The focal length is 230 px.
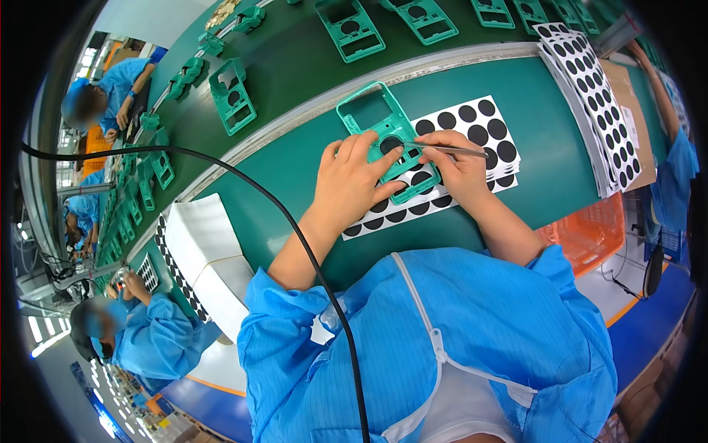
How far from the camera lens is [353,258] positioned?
0.377 metres

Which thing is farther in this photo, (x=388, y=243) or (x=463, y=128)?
(x=388, y=243)

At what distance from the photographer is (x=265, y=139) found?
0.388 metres

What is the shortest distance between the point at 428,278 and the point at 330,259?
0.672ft

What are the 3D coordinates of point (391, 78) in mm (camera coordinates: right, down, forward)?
(53, -251, 315)

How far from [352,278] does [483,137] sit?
31.5 cm

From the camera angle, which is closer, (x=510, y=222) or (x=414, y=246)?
(x=510, y=222)

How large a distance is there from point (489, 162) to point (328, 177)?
0.239 meters

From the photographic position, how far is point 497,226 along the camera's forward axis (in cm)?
26.5

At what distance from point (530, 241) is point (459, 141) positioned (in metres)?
0.175

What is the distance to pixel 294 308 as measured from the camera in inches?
10.57

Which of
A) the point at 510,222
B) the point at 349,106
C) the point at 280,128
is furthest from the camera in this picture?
the point at 280,128

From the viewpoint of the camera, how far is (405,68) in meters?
0.306

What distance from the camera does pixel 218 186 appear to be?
43.0 cm

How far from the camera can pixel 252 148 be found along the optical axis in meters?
0.397

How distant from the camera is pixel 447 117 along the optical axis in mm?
298

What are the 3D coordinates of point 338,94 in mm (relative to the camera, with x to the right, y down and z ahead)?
(-35, -231, 340)

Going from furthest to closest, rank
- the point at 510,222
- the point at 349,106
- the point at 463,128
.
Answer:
the point at 349,106 > the point at 463,128 > the point at 510,222

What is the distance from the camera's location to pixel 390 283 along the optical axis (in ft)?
0.784

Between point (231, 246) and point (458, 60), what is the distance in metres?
0.550

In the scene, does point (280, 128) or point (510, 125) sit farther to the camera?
point (280, 128)

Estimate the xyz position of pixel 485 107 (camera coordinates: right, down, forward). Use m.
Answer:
(0.199, -0.192, 0.279)

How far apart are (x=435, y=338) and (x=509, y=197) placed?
25.2 centimetres
